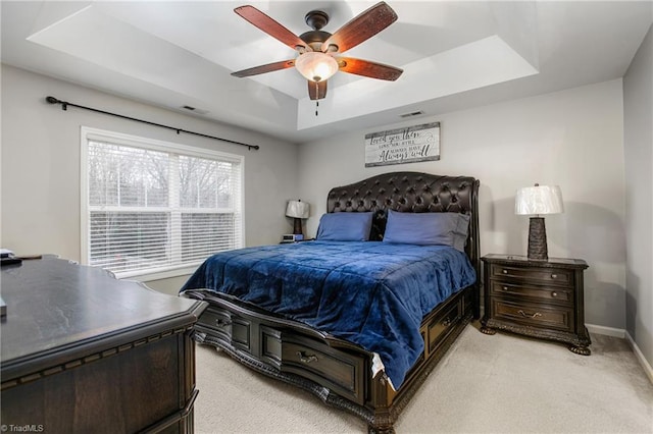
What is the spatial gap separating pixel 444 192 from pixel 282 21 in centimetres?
248

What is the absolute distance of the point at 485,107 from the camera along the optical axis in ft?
11.5

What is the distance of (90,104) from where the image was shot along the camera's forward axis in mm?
2920

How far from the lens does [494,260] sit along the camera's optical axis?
287 cm

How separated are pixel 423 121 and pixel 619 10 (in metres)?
2.12

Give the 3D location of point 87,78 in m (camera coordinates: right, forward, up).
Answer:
(-2.19, 2.72, 1.27)

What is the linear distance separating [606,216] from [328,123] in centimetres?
324

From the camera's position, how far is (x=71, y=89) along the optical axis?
2.81 meters

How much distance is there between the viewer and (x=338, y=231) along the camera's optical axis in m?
3.87

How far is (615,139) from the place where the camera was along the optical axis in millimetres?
2775

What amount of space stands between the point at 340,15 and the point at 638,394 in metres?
3.40

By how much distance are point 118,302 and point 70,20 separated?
2.66 meters

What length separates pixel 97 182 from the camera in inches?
118

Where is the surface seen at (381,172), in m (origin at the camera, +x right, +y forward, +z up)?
(0.79, 4.30, 0.64)

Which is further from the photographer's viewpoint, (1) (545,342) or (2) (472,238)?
(2) (472,238)

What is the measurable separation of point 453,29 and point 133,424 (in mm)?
3337

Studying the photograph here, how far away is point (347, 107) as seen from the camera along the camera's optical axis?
3918 millimetres

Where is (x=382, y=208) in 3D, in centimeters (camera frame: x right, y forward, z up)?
(76, 405, 12)

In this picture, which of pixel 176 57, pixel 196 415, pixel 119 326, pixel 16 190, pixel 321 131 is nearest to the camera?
pixel 119 326

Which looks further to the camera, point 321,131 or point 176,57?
point 321,131

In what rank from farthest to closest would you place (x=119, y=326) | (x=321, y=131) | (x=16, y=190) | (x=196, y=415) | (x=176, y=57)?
(x=321, y=131)
(x=176, y=57)
(x=16, y=190)
(x=196, y=415)
(x=119, y=326)

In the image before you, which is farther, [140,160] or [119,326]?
[140,160]

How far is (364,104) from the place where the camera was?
375 centimetres
